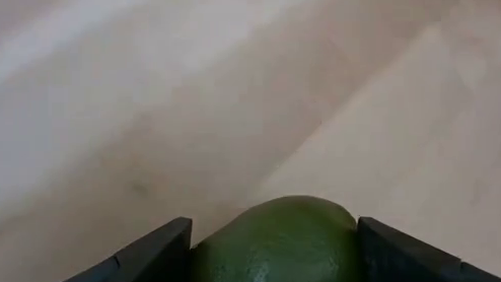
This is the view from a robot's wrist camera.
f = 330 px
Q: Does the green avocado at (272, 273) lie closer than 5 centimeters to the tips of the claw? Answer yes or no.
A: yes
